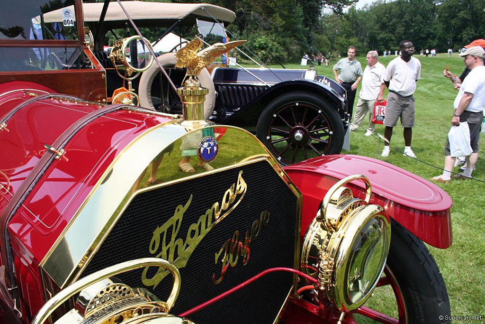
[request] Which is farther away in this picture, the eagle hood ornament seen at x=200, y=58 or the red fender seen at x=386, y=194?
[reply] The red fender is further away.
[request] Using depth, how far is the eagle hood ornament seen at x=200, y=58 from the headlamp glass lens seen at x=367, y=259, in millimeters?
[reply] Best guess: 675 mm.
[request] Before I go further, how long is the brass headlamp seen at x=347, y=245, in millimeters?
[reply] Looks like 343 mm.
